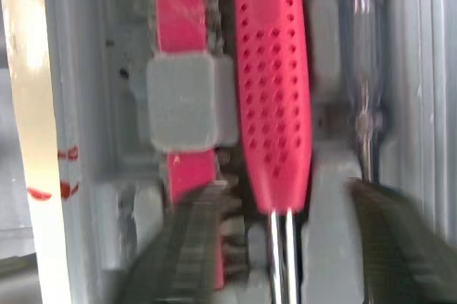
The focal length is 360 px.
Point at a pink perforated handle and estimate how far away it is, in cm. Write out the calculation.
Position in the image: (272, 74)
Edge pixels: (238, 80), (307, 76)
Size in pixels = sqrt((307 - 238)^2 + (80 - 76)^2) = 69 px
Physical size: about 2.1 cm
Depth = focal length * physical size / size in pixels = 360 * 2.1 / 69 = 11.0 cm
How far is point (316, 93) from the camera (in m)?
0.12
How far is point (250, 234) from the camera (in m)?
0.13
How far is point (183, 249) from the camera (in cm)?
7.0
